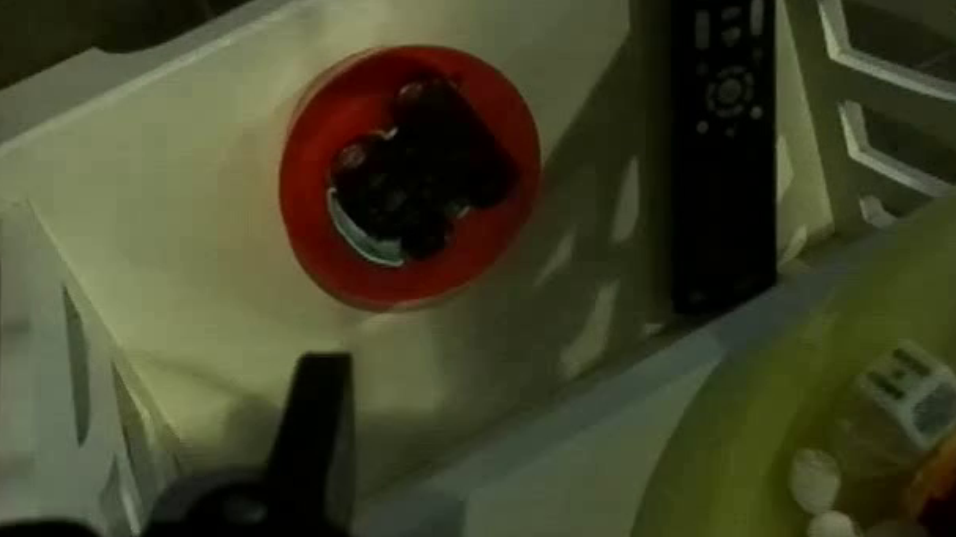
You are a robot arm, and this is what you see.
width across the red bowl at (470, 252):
4.6 in
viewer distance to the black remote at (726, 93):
21.7 in
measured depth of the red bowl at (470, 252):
20.4 in
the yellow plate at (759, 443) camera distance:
9.9 in
